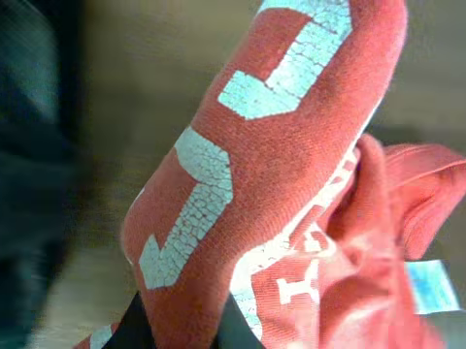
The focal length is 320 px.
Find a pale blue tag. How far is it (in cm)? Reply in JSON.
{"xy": [434, 287], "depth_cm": 23.3}
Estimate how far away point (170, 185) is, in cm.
7.7
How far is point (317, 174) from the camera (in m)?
0.074
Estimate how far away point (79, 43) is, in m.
0.204
